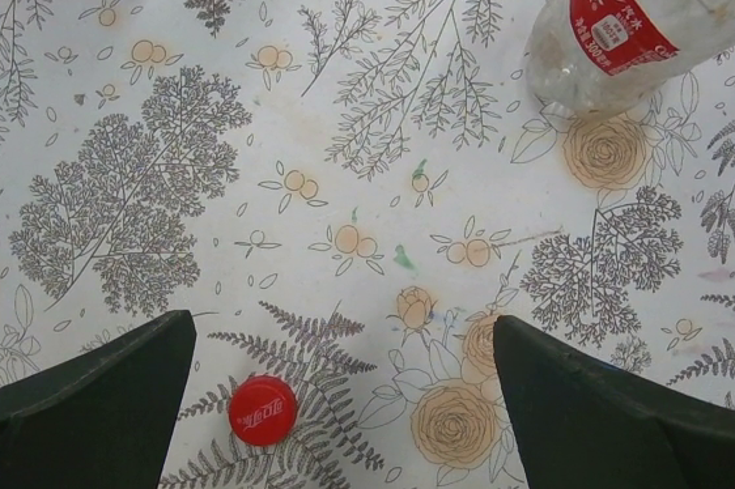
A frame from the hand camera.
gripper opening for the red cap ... 3 centimetres
